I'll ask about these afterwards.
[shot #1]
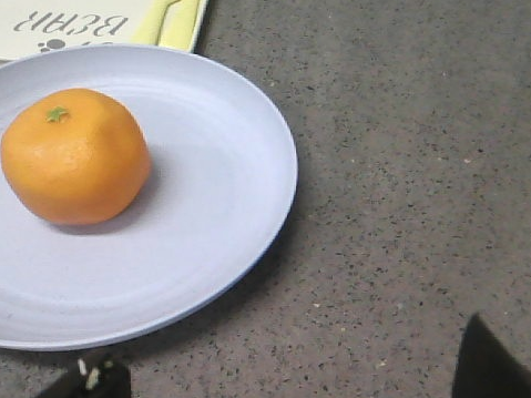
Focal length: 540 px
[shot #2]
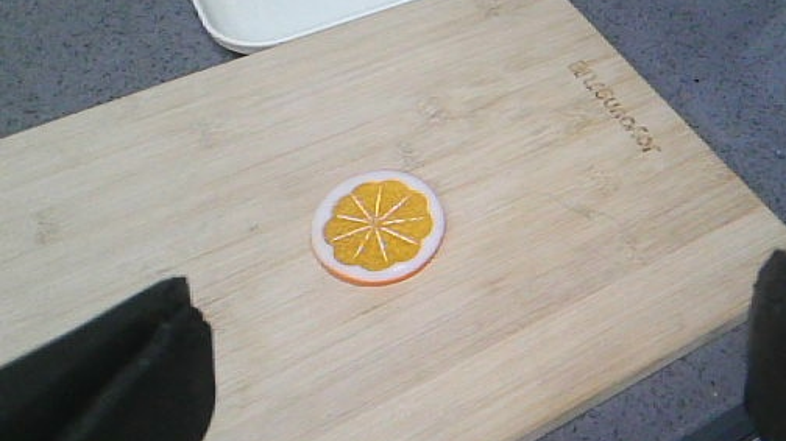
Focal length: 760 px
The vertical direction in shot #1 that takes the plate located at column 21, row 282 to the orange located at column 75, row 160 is up.
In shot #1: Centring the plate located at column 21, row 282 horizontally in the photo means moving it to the right.
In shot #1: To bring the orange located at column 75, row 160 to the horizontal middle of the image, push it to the right.
